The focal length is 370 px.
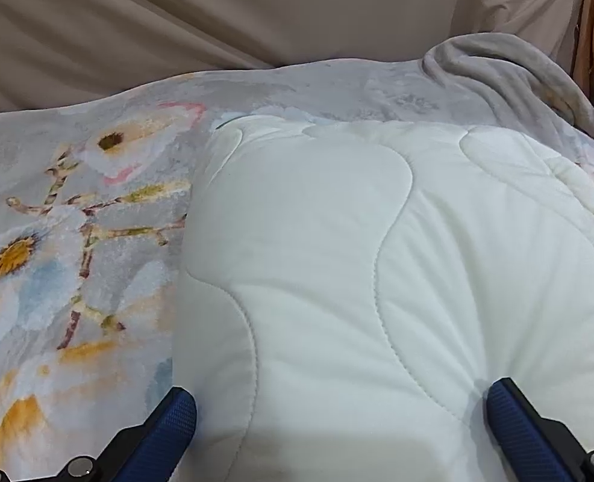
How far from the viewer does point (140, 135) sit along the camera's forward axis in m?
0.43

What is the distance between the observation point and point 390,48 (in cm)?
61.7

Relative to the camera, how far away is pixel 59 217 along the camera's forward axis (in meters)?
0.35

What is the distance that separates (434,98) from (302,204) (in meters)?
0.48

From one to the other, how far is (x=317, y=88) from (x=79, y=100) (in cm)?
40.3

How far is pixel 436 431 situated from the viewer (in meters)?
0.09

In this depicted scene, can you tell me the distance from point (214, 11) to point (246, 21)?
0.06 meters

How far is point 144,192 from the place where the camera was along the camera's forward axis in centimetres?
37.7

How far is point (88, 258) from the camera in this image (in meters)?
0.30

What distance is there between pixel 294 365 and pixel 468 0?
727 millimetres

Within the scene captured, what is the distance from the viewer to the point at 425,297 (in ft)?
0.38

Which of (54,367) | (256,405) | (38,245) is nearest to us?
(256,405)

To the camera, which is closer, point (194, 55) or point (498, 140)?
point (498, 140)

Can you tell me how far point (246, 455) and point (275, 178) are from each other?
10.8 cm

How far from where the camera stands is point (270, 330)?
0.11m

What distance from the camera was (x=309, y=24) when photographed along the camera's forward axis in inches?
21.85

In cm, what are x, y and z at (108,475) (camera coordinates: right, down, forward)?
(-4.3, 4.9, 6.2)

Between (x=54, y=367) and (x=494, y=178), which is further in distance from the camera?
(x=54, y=367)

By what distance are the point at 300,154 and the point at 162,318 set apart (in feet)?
0.50

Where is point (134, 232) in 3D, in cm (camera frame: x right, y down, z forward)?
(-15.0, -1.1, 32.2)

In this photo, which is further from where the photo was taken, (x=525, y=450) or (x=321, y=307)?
(x=321, y=307)

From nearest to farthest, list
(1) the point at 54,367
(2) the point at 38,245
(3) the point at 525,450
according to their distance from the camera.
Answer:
1. (3) the point at 525,450
2. (1) the point at 54,367
3. (2) the point at 38,245

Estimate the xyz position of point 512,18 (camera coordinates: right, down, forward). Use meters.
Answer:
(0.374, -0.424, 0.508)
